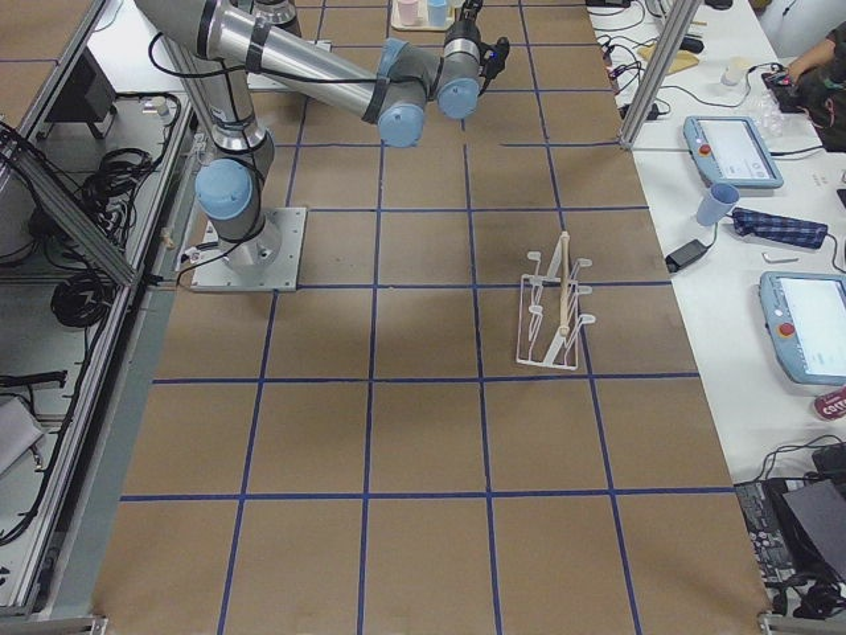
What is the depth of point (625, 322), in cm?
112.3
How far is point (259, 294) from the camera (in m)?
1.172
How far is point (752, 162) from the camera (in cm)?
145.0
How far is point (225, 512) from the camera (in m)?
0.930
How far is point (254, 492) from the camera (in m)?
0.950
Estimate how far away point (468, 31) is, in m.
0.963
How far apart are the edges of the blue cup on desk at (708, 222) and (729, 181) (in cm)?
12.4
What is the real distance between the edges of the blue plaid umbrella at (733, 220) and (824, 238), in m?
0.234
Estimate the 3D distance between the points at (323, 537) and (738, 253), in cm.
125.4
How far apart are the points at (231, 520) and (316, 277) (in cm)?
55.9
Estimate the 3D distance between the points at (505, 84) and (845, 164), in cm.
104.9
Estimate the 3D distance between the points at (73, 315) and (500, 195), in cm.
170.0
